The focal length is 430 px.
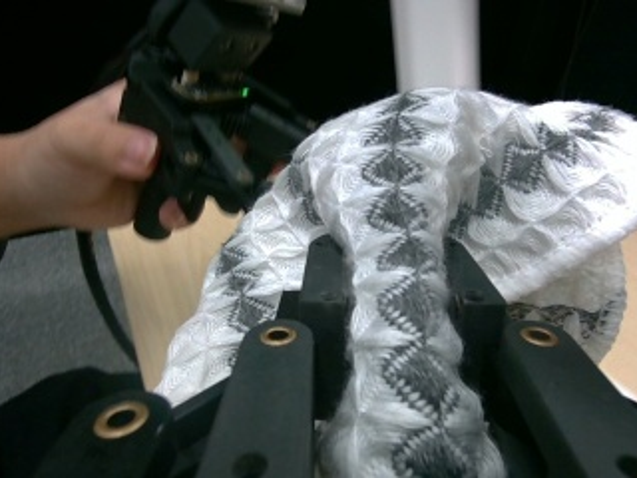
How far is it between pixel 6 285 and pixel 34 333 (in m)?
0.222

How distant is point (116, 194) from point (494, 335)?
0.767 feet

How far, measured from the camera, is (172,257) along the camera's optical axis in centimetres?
38.2

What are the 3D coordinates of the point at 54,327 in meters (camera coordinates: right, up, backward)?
(-0.632, -0.213, -1.074)

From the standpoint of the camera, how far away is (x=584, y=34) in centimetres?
140.1

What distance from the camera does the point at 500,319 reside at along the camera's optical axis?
73 mm

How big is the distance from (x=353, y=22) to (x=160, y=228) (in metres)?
1.146

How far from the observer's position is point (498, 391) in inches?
2.83

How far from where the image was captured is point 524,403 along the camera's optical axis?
6.1 centimetres

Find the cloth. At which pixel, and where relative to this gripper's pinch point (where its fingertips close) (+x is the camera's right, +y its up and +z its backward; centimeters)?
(411, 200), offset (0.3, 1.4, 2.7)

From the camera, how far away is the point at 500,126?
10.1 cm

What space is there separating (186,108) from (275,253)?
127mm

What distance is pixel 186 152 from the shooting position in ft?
0.643

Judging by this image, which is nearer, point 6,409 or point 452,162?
point 452,162

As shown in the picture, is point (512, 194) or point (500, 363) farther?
point (512, 194)

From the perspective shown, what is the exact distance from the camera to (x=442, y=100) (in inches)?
3.73

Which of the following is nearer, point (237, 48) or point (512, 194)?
point (512, 194)

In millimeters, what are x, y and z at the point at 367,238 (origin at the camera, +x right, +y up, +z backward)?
(9, 0, -83)
